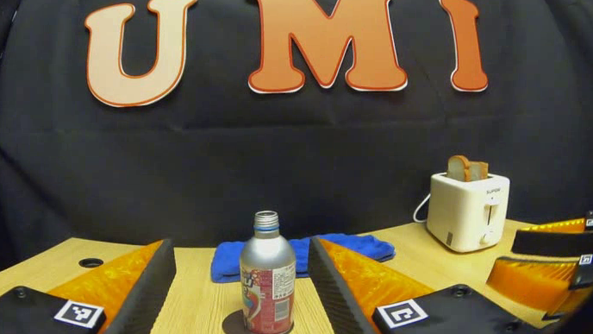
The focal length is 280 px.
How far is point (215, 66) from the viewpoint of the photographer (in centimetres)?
54.3

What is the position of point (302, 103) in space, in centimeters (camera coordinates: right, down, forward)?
(1.5, -15.5, 59.2)

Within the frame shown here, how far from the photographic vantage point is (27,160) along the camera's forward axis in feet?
1.61

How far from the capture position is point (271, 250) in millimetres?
275

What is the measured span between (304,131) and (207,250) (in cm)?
38.1

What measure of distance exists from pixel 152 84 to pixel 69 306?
0.59 meters

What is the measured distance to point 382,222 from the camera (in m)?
0.70

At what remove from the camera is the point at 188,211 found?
0.59 metres

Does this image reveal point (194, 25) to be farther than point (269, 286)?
Yes

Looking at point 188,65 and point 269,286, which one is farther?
point 188,65

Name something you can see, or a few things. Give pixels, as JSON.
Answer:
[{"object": "silver water bottle", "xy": [268, 286]}]

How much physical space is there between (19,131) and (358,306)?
893 mm

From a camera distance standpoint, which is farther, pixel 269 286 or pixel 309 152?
pixel 309 152

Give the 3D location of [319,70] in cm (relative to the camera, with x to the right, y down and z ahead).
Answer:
(5.8, -23.8, 57.6)

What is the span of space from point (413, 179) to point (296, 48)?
0.47 meters

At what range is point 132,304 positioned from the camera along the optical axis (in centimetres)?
8.2

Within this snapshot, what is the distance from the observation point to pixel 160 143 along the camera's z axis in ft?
1.80

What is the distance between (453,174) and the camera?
0.60 m
